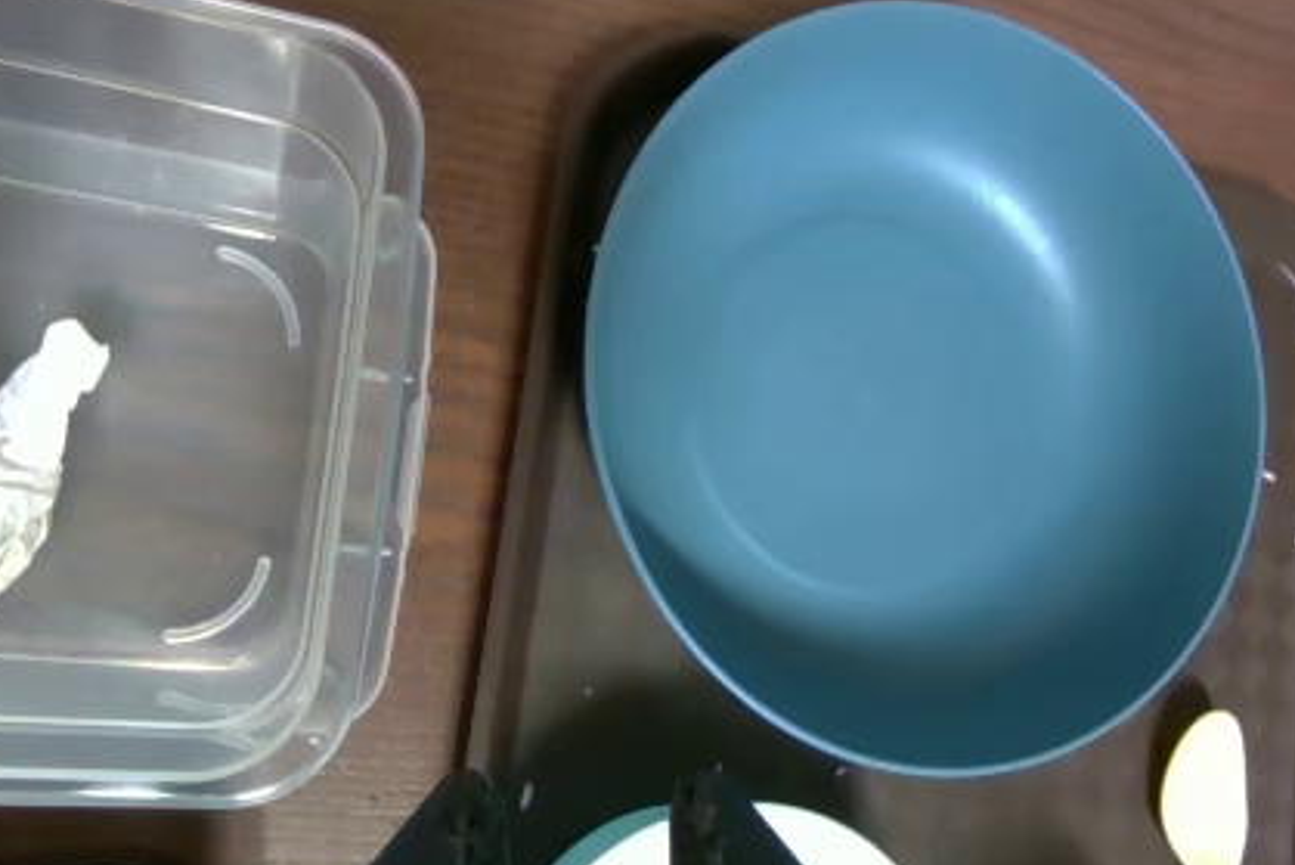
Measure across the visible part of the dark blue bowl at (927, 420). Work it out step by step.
Physical span ≈ 20.4 cm
Edges: (924, 4), (924, 773)
Apparent span = 773 − 4 = 769 px
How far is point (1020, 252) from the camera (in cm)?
31.7
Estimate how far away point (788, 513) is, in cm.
29.9
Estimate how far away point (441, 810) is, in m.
0.082
